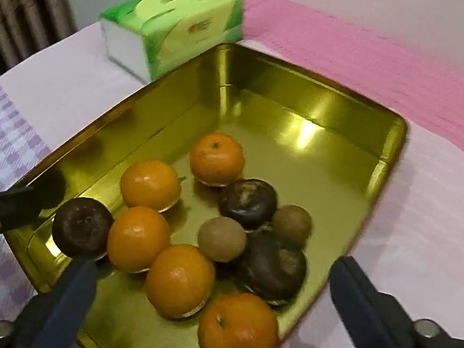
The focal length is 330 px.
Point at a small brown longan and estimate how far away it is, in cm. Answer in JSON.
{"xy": [222, 239], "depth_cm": 16.7}
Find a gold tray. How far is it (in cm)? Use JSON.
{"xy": [329, 85], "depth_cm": 23.8}
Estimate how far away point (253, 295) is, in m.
0.156
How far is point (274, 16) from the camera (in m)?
0.410
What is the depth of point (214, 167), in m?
0.218
